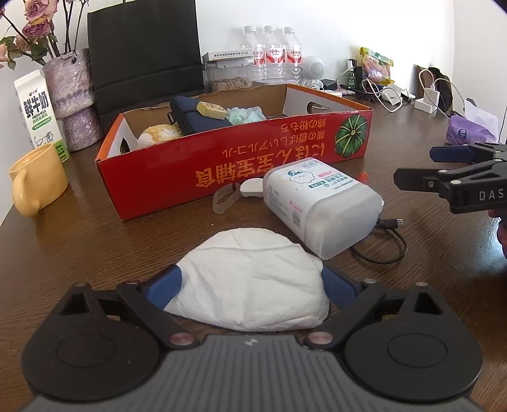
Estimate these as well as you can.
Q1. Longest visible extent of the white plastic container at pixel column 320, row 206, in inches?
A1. approx. 3.5 in

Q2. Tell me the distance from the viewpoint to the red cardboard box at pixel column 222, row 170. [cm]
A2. approx. 23.3 cm

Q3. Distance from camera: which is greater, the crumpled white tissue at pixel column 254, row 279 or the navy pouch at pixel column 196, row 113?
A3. the navy pouch

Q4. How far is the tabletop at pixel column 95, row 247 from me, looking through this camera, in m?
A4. approx. 0.192 m

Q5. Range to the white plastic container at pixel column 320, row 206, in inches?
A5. approx. 6.0 in

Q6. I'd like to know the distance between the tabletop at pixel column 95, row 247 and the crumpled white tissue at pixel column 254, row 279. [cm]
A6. approx. 16.2 cm

